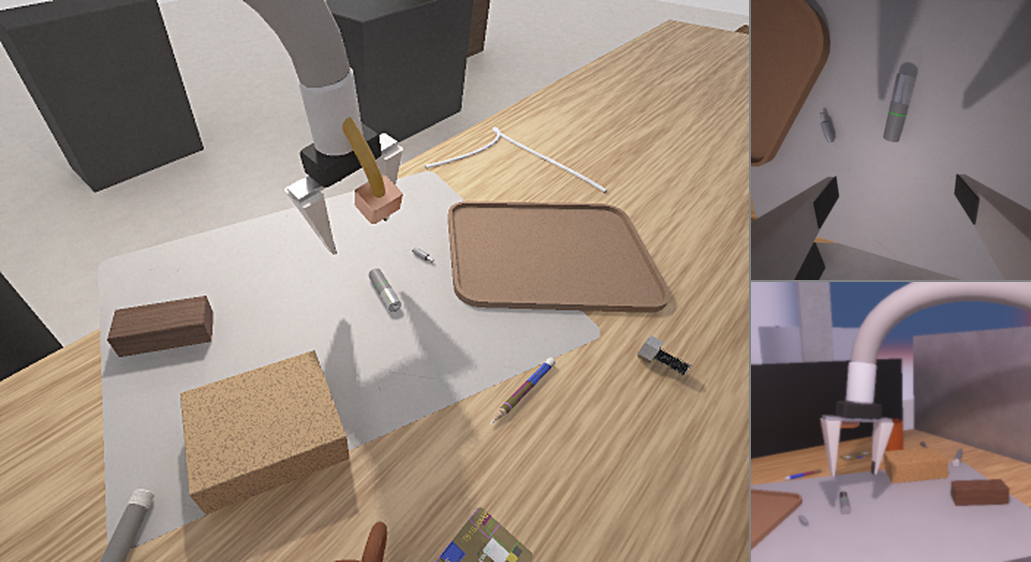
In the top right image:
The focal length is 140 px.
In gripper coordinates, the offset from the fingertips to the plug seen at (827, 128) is 7.9 cm to the left, 2.1 cm up and 8.1 cm forward.
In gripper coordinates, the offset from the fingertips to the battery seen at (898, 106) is 0.2 cm to the right, 4.6 cm up and 5.8 cm forward.
